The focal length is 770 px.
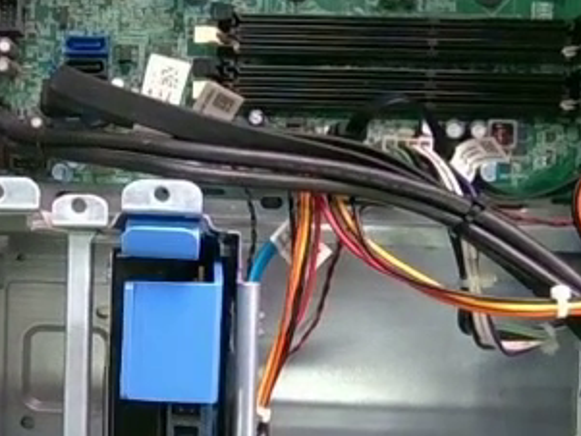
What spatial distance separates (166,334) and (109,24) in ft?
0.596

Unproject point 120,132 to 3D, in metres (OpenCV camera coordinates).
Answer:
(-0.054, -0.027, 0.240)

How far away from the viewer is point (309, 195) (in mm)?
252

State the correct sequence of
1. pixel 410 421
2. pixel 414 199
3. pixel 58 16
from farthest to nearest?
pixel 410 421
pixel 58 16
pixel 414 199

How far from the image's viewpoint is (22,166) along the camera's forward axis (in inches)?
11.55

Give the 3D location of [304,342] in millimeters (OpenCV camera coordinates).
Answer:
(5, 52, 323)

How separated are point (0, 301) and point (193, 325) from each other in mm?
176

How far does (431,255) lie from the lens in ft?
1.083

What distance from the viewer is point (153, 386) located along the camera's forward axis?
158 mm

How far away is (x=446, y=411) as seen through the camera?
328 millimetres

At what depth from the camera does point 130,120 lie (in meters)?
0.235

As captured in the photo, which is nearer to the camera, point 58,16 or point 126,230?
point 126,230

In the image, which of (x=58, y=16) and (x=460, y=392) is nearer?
(x=58, y=16)

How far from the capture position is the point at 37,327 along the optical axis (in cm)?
30.7

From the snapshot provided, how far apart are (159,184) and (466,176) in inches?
6.50

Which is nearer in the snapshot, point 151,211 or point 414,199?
point 151,211

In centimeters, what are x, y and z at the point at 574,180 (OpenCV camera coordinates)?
(10.9, -1.4, 32.1)

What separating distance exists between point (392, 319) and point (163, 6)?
0.520 ft

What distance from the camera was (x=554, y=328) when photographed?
0.970ft

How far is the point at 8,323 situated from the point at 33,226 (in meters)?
0.149

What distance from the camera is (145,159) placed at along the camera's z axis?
0.235 m

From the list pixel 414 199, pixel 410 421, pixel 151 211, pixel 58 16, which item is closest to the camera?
pixel 151 211

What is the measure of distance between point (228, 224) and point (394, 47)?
94mm
